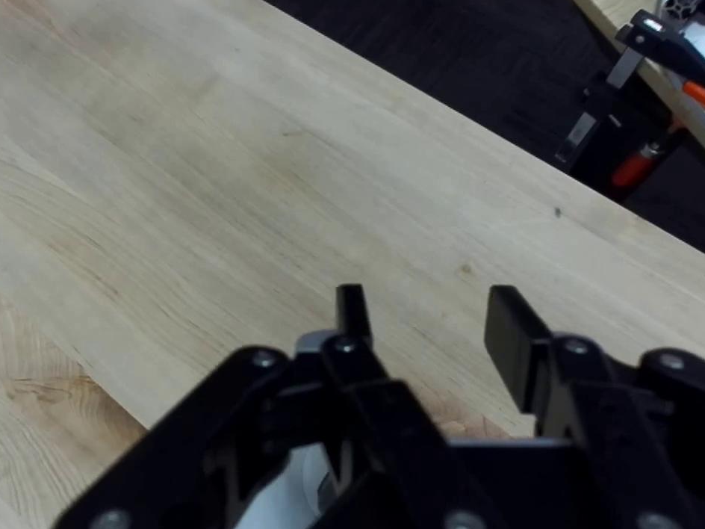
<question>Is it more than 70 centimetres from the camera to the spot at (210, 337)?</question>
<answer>no</answer>
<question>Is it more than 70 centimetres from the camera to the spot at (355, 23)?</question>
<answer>yes</answer>
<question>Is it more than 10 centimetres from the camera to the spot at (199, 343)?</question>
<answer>yes</answer>
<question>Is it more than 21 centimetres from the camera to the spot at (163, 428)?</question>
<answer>no</answer>
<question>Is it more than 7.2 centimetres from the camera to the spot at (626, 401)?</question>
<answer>yes</answer>
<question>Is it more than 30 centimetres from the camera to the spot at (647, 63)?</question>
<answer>yes</answer>
